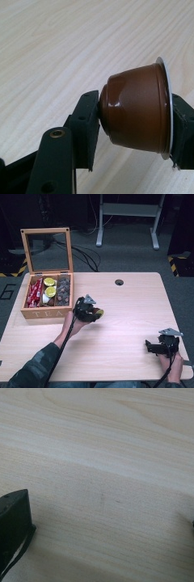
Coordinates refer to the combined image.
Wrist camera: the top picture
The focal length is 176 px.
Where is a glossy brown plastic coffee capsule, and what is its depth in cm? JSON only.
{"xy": [136, 108], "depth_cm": 8.4}
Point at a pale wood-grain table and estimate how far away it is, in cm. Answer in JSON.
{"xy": [24, 48], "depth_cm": 21.1}
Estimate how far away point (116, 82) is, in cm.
9.3
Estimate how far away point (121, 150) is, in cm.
15.7
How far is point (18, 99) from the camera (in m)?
0.180
